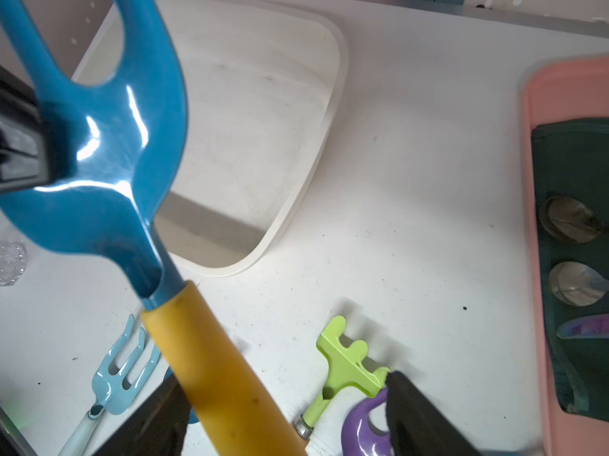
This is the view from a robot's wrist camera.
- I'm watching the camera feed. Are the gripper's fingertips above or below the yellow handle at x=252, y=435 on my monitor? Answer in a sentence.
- In the photo, the gripper's fingertips are above the yellow handle at x=252, y=435.
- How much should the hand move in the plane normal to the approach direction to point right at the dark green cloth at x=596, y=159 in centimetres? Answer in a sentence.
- Aiming the tool tip at the dark green cloth at x=596, y=159 without moving forward requires 28.7cm right and 3.5cm up.
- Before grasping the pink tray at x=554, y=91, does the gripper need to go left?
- no
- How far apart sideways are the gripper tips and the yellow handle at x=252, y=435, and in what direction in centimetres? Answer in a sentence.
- To be in line with the yellow handle at x=252, y=435, the fingertips should slide 1.0cm left.
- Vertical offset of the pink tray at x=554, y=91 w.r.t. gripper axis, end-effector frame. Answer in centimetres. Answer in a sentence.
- In the gripper's frame, the pink tray at x=554, y=91 sits relative to its pointing line, up or down, at 8.8cm up.
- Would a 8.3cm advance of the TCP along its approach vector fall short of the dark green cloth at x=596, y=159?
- yes
